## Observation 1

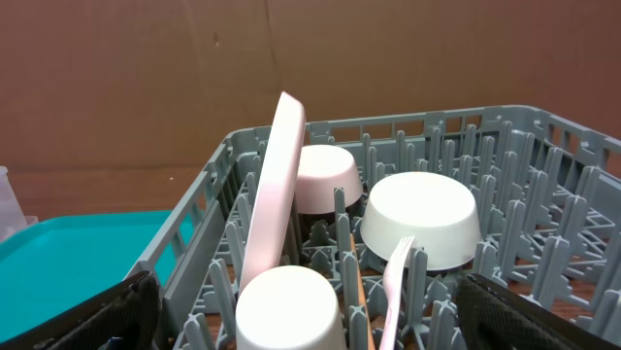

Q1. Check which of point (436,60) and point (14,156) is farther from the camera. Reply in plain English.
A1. It's point (14,156).

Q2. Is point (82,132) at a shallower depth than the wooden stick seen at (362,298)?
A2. no

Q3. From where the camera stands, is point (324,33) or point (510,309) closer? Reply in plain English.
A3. Point (510,309), I think.

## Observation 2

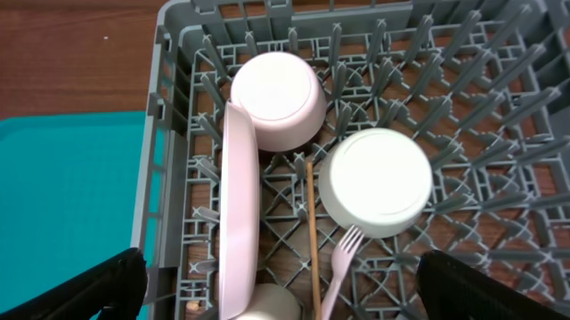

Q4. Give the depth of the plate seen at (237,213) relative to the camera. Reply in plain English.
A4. Approximately 173 millimetres.

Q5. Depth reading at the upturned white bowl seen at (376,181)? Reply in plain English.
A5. Close to 275 millimetres.

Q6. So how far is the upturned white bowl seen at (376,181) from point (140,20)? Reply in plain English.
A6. Just about 474 millimetres.

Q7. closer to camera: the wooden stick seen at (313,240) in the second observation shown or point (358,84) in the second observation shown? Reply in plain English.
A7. That's the wooden stick seen at (313,240) in the second observation shown.

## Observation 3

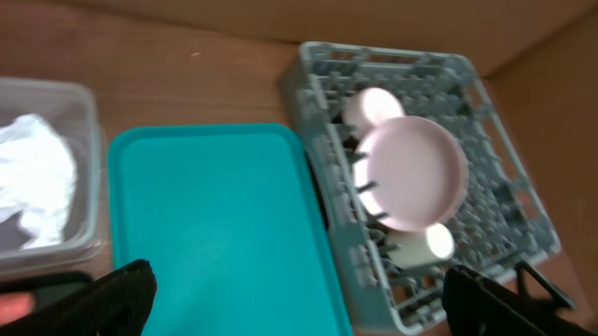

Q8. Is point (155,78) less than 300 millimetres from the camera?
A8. no

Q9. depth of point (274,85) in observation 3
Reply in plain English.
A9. Point (274,85) in observation 3 sits about 600 millimetres away.

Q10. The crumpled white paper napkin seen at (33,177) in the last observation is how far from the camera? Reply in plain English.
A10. Roughly 352 millimetres from the viewpoint.

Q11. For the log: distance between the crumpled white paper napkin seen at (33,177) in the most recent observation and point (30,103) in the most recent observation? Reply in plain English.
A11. Around 86 millimetres, point to point.

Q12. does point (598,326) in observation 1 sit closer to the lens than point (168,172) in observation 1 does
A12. yes

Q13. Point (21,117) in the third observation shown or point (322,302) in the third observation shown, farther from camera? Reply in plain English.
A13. point (322,302) in the third observation shown

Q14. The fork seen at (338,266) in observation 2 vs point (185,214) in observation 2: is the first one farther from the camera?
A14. no

